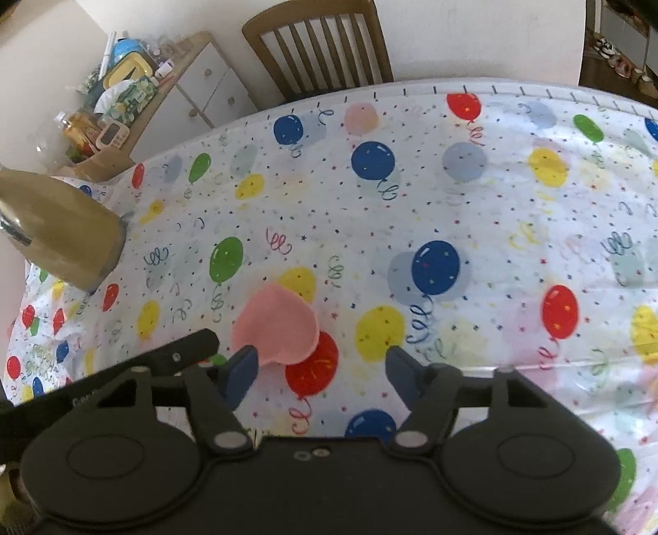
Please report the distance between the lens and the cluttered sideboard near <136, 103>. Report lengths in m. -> 0.58 m
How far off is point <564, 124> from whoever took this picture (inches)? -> 9 in
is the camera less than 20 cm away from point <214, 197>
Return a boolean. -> False
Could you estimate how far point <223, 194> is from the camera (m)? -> 0.35 m
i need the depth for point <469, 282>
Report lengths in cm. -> 22 cm
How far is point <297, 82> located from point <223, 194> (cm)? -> 84 cm
